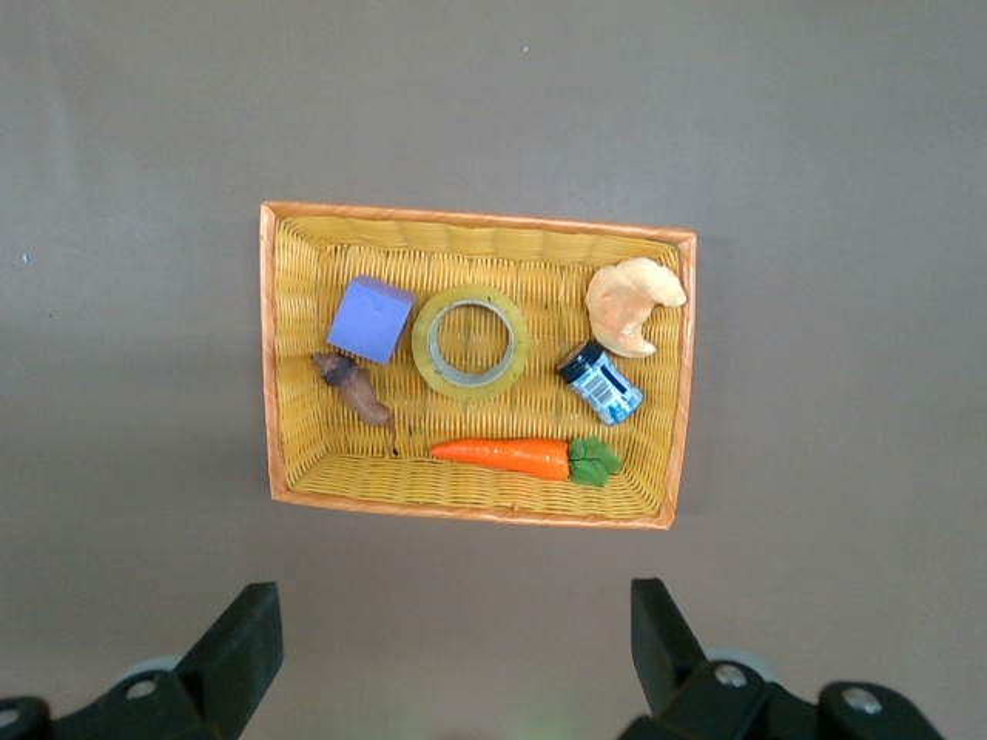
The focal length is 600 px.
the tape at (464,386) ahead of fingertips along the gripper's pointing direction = 411mm
